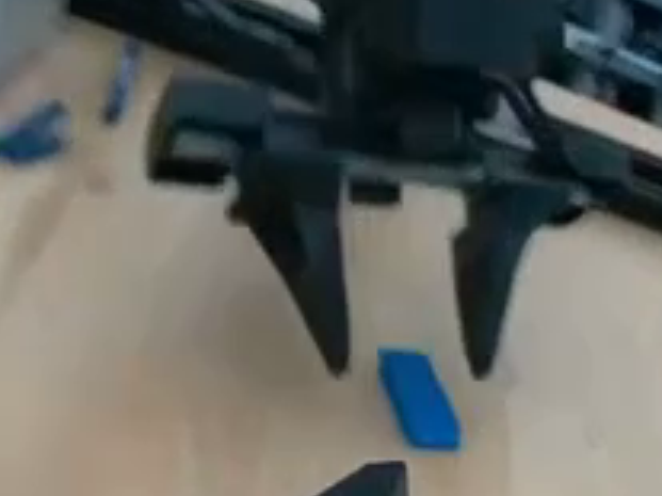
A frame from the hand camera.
I need to know which of point x=532, y=123 and point x=602, y=369 is farther from the camera.

point x=602, y=369

I need to know which of point x=382, y=4 and point x=548, y=296 is farther from the camera.

point x=548, y=296

Kindly provide the distance between point x=532, y=187 and point x=167, y=267. Answer in inches. Round it.

6

Give an estimate of the distance between point x=382, y=4 and point x=602, y=369. Answer in inches. Round it.

8

From the camera's point of view, is point x=4, y=270 more than 9 inches away? Reply YES or NO.

YES

what is distance of point x=532, y=187 to the camera
Answer in inches. Round it.

15

Along the viewing direction, how far away is point x=167, y=267? Answer in inches. Round it.

17

